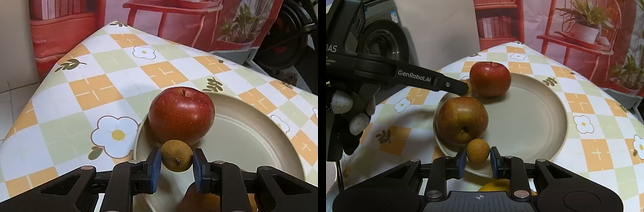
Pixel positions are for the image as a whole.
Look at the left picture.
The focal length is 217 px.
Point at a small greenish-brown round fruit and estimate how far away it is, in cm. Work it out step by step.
Pixel: (176, 155)
Edge pixels: (176, 139), (176, 172)
Span in pixels = 172 - 139 = 33 px
Physical span ≈ 2.4 cm
Distance = focal length * physical span / span in pixels = 217 * 2.4 / 33 = 15.8 cm
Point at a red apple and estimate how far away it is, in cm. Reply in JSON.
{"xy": [181, 117], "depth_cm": 18.7}
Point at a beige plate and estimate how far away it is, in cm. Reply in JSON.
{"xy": [252, 126], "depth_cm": 27.0}
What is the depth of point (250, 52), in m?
1.266
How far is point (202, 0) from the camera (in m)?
0.761
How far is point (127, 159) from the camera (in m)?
0.204
